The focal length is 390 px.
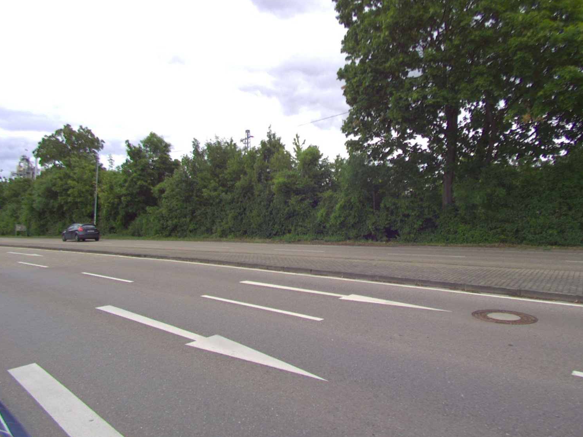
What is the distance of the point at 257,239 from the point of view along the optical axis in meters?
25.9

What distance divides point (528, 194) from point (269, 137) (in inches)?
736

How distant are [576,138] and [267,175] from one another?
58.7 ft

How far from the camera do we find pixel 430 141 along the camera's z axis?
23.1 meters

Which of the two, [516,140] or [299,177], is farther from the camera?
[299,177]

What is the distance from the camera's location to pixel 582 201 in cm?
1551

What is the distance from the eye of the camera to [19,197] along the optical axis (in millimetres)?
54923

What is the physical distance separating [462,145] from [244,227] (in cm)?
1463

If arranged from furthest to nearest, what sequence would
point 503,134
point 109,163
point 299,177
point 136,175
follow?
1. point 109,163
2. point 136,175
3. point 299,177
4. point 503,134

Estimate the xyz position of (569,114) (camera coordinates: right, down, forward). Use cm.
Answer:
(1304, -475, 1791)

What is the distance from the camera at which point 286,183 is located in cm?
2427

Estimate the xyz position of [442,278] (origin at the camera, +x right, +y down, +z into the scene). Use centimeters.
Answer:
(313, 122, 808)

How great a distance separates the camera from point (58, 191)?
41473 millimetres

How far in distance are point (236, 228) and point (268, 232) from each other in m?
2.91

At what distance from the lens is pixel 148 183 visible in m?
35.7

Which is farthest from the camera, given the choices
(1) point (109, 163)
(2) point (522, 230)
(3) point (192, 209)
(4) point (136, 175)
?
(1) point (109, 163)

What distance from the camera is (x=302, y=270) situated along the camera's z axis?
34.8ft

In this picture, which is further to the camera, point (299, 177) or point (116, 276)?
point (299, 177)

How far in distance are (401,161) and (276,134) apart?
12.9m

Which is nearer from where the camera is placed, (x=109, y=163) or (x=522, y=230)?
(x=522, y=230)

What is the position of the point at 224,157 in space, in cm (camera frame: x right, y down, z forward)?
(-520, -460, 3053)

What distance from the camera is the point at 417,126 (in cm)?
1775

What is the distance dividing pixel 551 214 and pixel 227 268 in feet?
45.6
